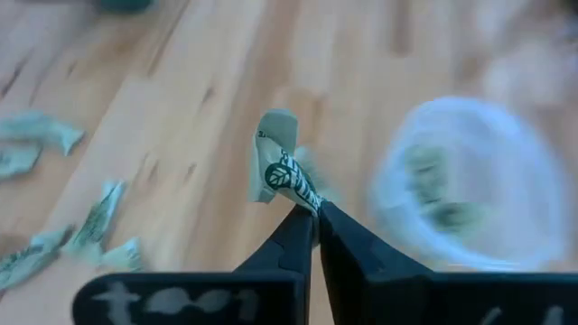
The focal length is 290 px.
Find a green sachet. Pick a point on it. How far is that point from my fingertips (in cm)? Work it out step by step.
Where the fingertips would meet: at (318, 216), depth ≈ 11.0 cm
Green sachet: at (24, 262), depth ≈ 17.8 cm
Ahead = object depth − fingertip depth = 17.8 − 11.0 = 6.8 cm
Right of the fingertips ≈ -17.4 cm
Down from the fingertips ≈ 4.0 cm
Distance = √(ahead² + right² + down²) = √(6.8² + (-17.4)² + 4.0²) = 19.1 cm
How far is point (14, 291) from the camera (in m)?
0.181
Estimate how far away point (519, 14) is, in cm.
38.8
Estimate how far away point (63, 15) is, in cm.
27.2
